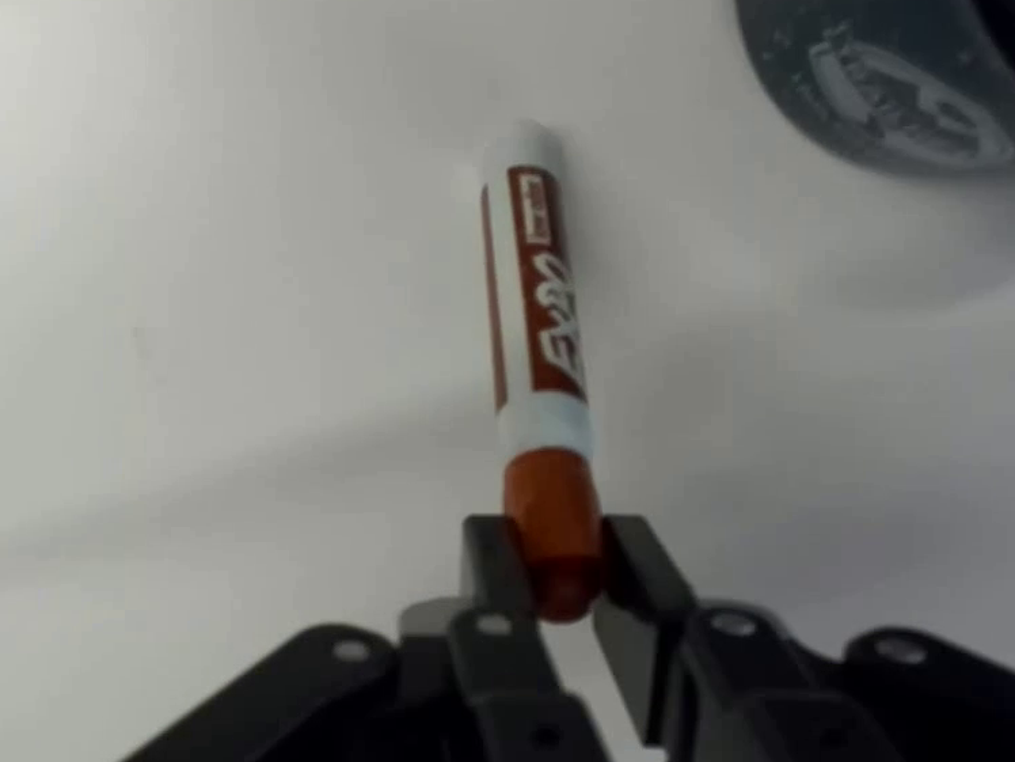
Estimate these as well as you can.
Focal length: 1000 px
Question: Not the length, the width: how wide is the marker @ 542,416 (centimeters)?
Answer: 1.6 cm

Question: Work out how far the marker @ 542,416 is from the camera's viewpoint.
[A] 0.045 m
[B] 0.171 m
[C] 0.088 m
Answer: [B]

